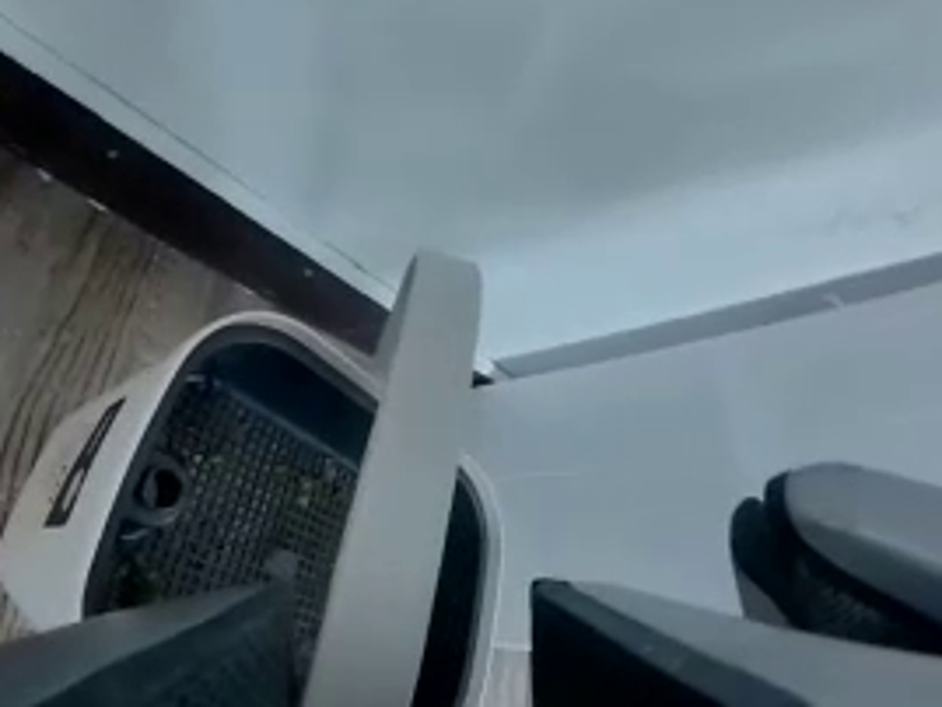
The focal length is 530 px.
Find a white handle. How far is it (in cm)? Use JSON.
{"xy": [372, 638], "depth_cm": 8.5}
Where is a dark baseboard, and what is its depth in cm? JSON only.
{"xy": [145, 204], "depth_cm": 32.9}
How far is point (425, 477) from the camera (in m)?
0.10
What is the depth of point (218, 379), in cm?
24.5
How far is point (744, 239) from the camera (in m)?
0.35
